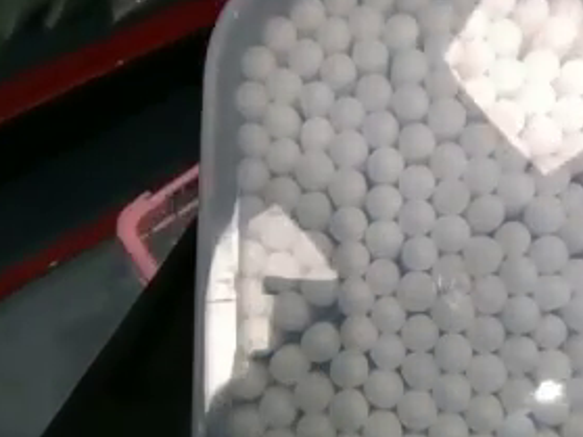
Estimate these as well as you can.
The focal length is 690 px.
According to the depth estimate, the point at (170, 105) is 1.161 m from the camera.
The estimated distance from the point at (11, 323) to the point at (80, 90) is 0.496 m.
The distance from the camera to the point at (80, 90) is 0.841 m.
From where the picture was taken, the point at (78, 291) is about 1.185 m away.
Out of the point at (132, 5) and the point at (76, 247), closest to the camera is the point at (132, 5).
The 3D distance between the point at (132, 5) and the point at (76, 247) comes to 0.464 m.
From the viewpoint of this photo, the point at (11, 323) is 1.163 m away.
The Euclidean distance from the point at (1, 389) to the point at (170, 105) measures 0.526 m.
